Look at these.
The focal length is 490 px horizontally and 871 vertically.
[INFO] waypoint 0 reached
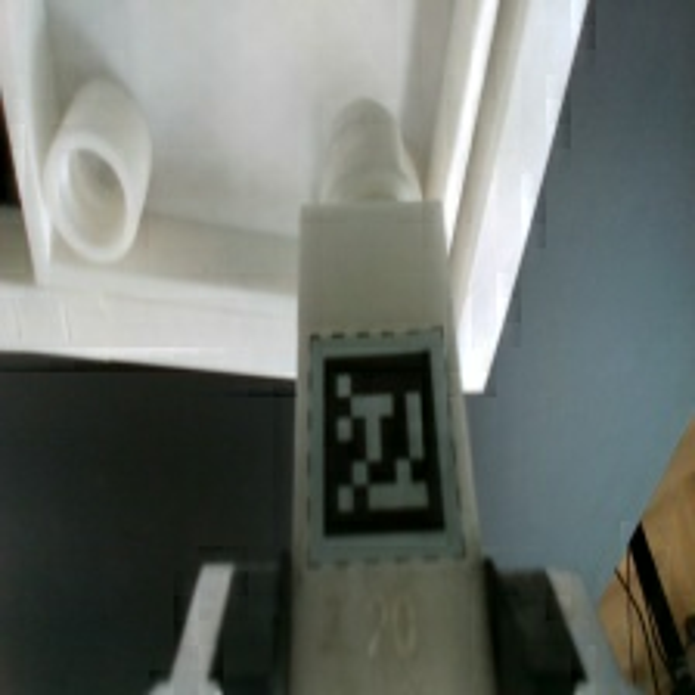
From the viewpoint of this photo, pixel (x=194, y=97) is 20 centimetres away.
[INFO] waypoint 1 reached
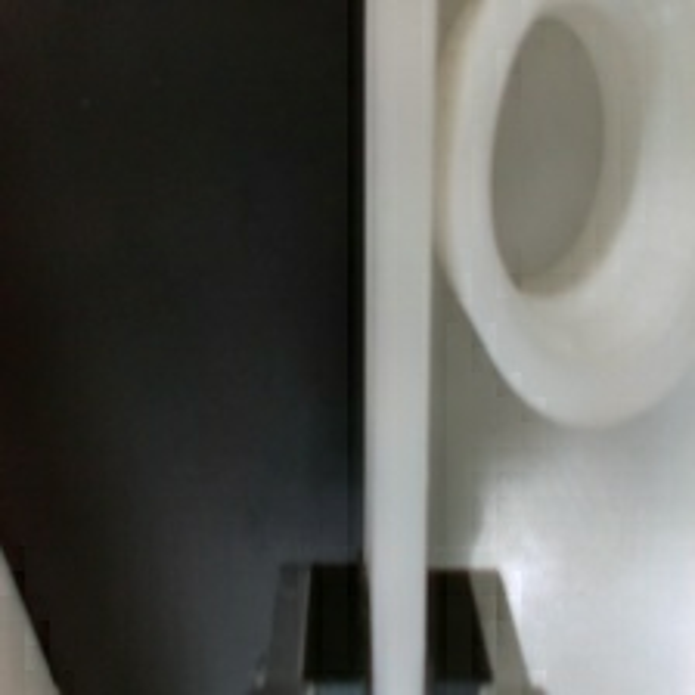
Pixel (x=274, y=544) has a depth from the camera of 10 centimetres.
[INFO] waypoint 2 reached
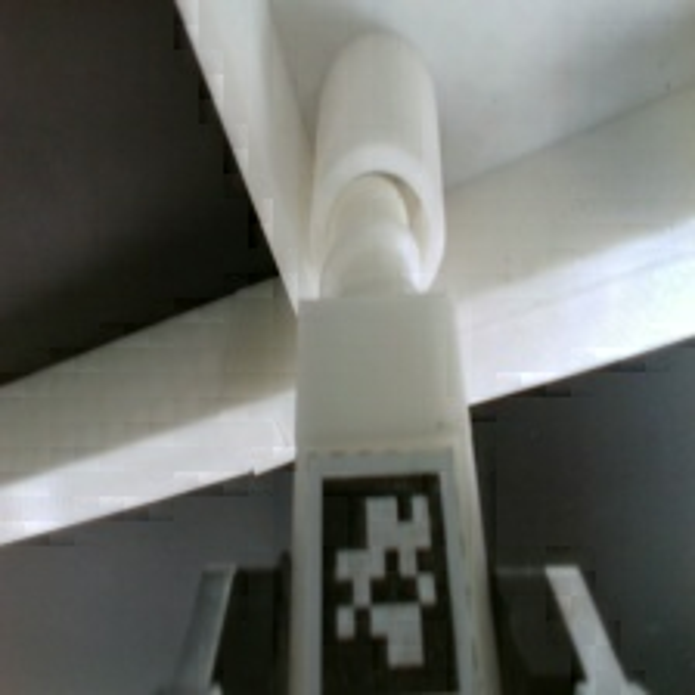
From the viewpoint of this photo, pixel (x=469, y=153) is 14 centimetres away.
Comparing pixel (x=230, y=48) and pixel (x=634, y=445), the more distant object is pixel (x=634, y=445).
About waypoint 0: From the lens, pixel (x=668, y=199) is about 24 centimetres away.
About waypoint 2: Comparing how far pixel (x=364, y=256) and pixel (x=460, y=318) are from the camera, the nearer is pixel (x=364, y=256).
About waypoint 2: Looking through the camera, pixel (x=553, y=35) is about 13 centimetres away.
